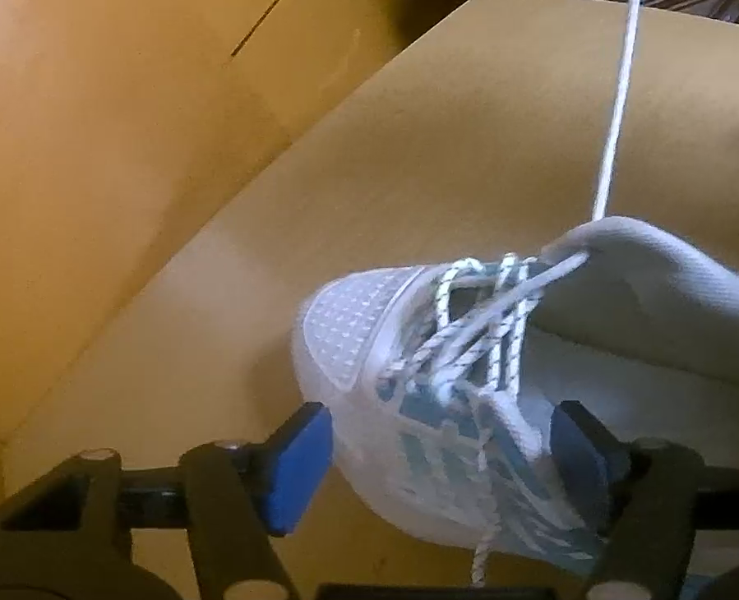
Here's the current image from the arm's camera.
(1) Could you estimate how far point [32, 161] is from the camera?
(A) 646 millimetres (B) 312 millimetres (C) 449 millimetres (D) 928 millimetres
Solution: (C) 449 millimetres
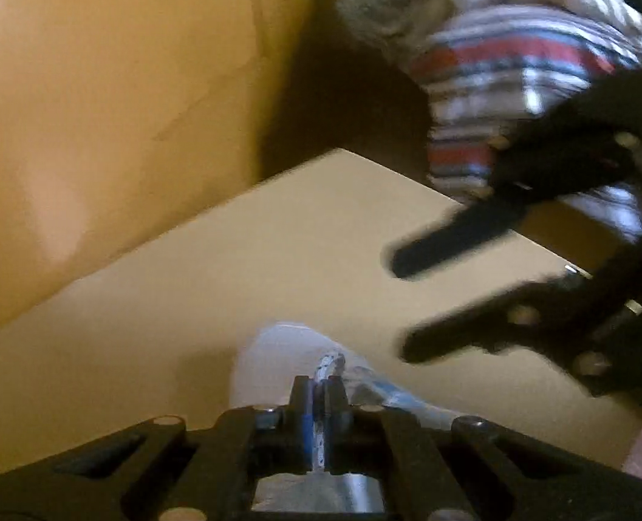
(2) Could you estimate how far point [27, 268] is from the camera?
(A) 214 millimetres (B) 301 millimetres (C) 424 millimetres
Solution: (C) 424 millimetres
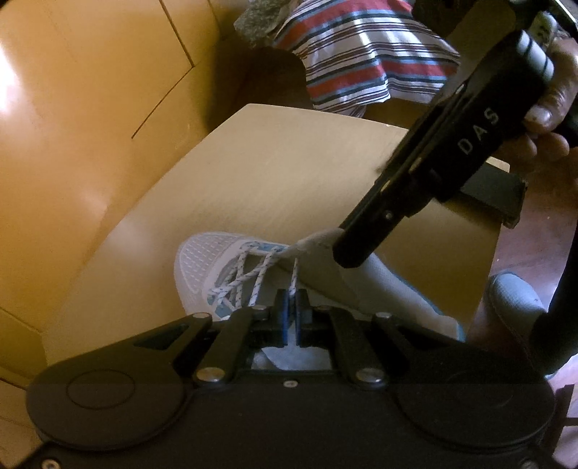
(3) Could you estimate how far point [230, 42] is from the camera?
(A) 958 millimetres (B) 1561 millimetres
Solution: (A) 958 millimetres
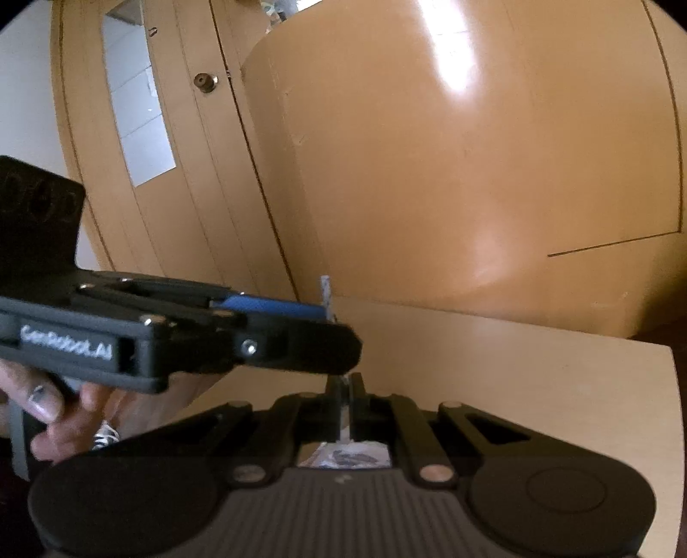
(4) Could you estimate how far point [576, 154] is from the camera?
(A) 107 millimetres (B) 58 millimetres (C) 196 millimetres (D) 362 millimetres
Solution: (D) 362 millimetres
